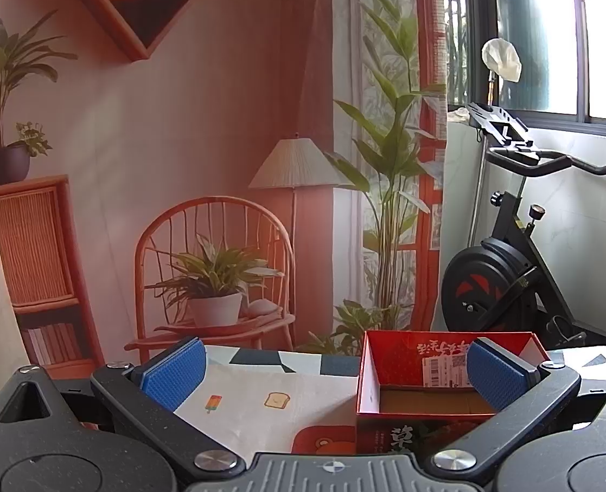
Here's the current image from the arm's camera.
**Would point (336, 34) be farther from the viewpoint than the exercise bike at (487, 281)?
(A) No (B) Yes**
A

**Find the depth of the red cardboard box at (446, 383).
(A) 1.769 meters (B) 2.846 meters (C) 1.099 meters (D) 0.683 meters**
D

**How do the patterned cloth at (256, 400) and the printed backdrop at (180, 150) compare, which is closer to the camera?
(A) the patterned cloth (B) the printed backdrop**
A

**Is point (23, 131) located more distant from the camera compared to point (543, 315)?
(A) No (B) Yes**
A

